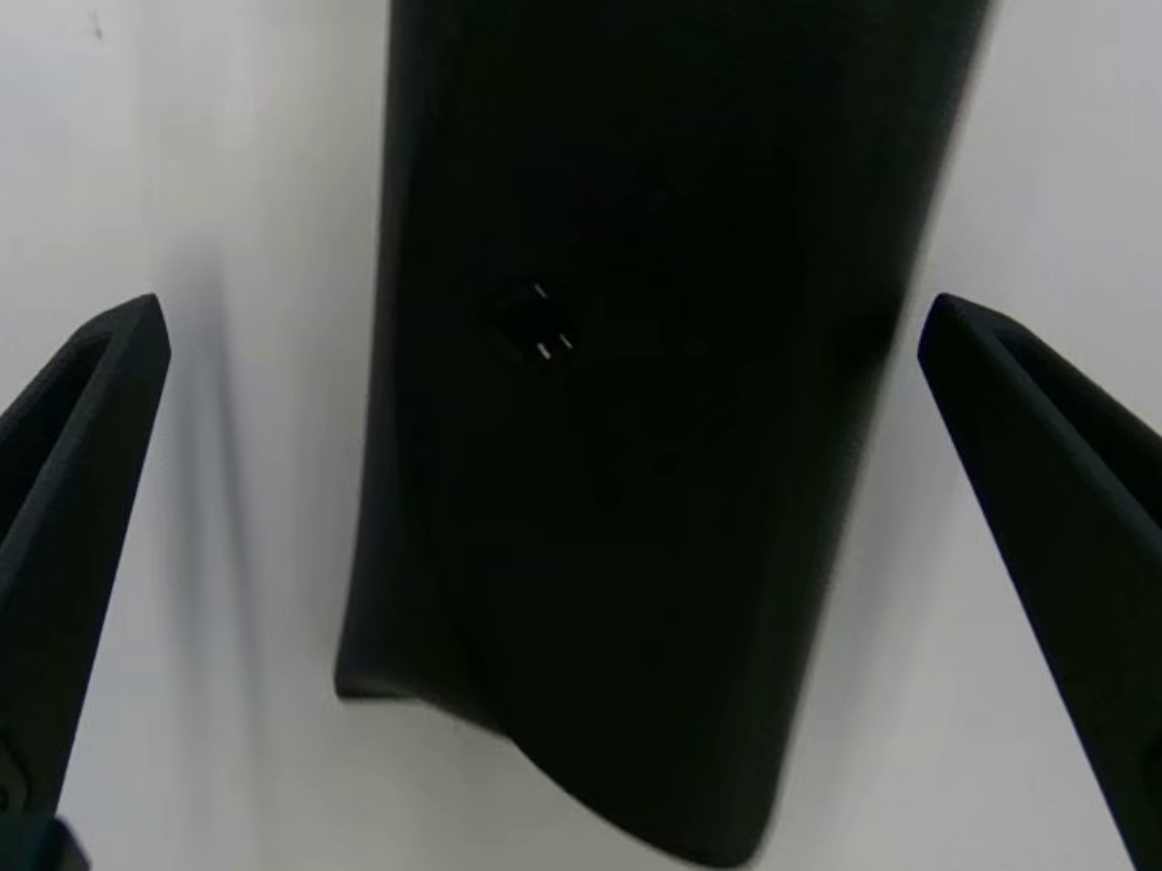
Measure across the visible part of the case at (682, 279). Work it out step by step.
Physical size ≈ 6.4 cm
Endpoints: (384, 197), (894, 337)
Size in pixels = √((894 − 384)² + (337 − 197)²) = 529 px
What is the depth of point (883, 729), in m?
0.193
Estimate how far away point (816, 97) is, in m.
0.104
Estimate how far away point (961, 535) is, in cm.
17.5
